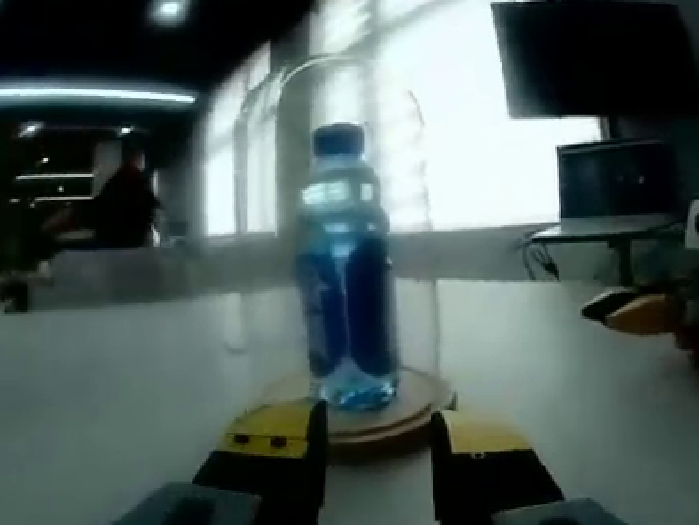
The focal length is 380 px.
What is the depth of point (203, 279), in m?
1.055
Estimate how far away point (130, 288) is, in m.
0.883
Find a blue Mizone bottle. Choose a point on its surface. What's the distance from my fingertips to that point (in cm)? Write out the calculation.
Where the fingertips would meet: pixel (391, 392), depth ≈ 12.4 cm
Blue Mizone bottle: pixel (348, 279), depth ≈ 25.1 cm
Ahead = object depth − fingertip depth = 25.1 − 12.4 = 12.7 cm
Right of the fingertips ≈ -3.1 cm
Down from the fingertips ≈ -2.9 cm
Total distance = √(ahead² + right² + down²) = √(12.7² + (-3.1)² + (-2.9)²) = 13.4 cm
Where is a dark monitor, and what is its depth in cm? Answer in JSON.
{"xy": [593, 57], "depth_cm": 83.7}
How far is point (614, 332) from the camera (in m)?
0.420
